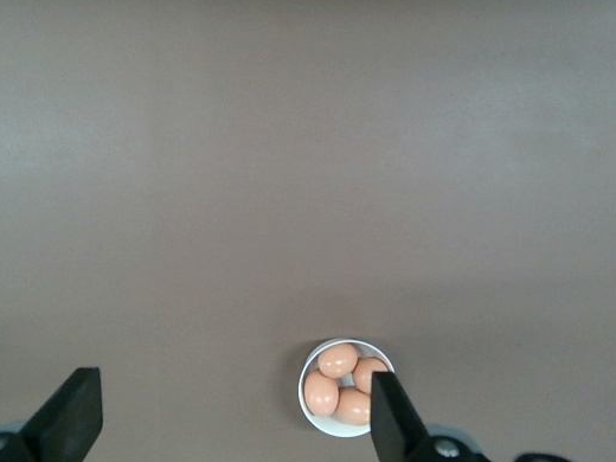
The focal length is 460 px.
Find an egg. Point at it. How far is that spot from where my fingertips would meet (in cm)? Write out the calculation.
Where the fingertips would meet: at (240, 380), depth ≈ 16.4 cm
Egg: at (321, 390), depth ≈ 53.6 cm
Forward = object depth - fingertip depth = 53.6 - 16.4 = 37.2 cm
Right of the fingertips ≈ 7.0 cm
Down from the fingertips ≈ 14.7 cm
Distance = √(forward² + right² + down²) = √(37.2² + 7.0² + 14.7²) = 40.6 cm
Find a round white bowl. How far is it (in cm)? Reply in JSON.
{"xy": [332, 425], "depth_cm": 54.1}
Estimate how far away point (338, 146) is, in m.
0.568
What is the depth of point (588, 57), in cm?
57.6
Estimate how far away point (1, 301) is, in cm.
56.1
